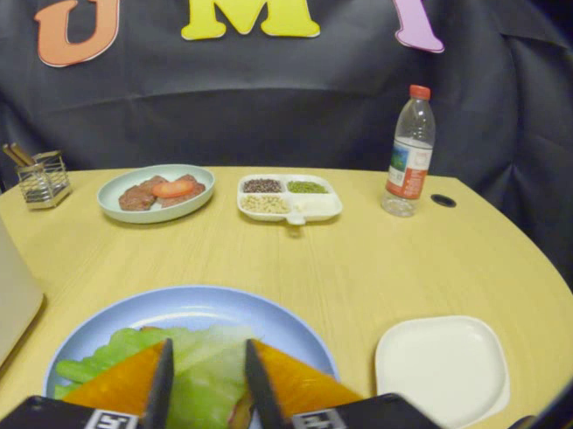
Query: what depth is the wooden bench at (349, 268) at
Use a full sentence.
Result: Measured from the camera, the wooden bench at (349, 268) is 31.9 cm away.
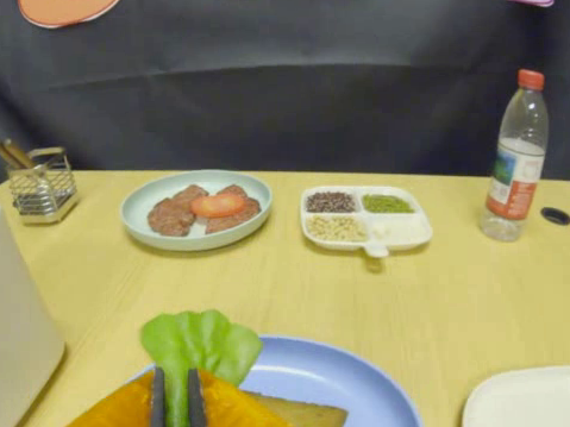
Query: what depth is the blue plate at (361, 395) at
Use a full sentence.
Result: Measured from the camera, the blue plate at (361, 395) is 23.7 cm away.
